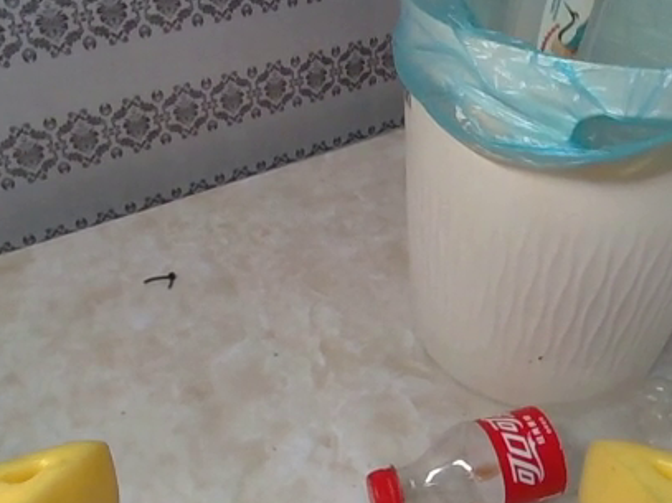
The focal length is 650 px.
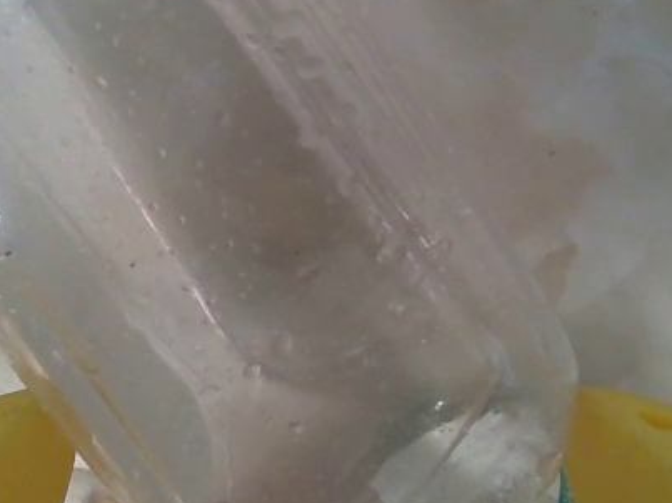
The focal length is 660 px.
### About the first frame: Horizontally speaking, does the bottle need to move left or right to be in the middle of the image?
left

